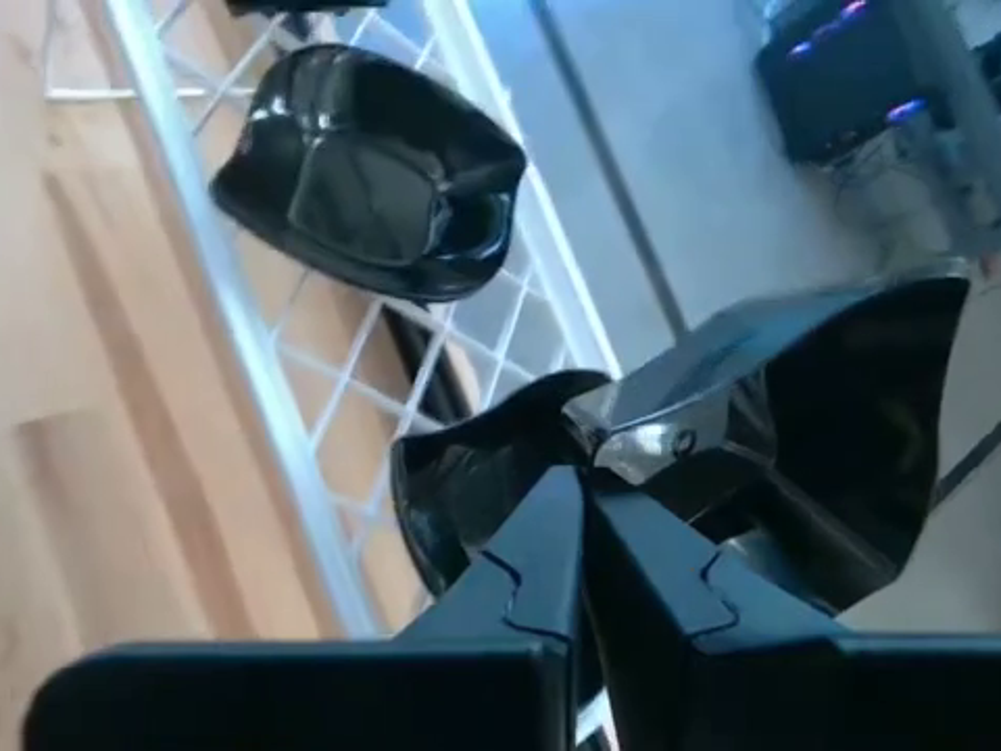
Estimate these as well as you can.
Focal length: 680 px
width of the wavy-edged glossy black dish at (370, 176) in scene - 87 mm
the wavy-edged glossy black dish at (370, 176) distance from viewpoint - 214 mm
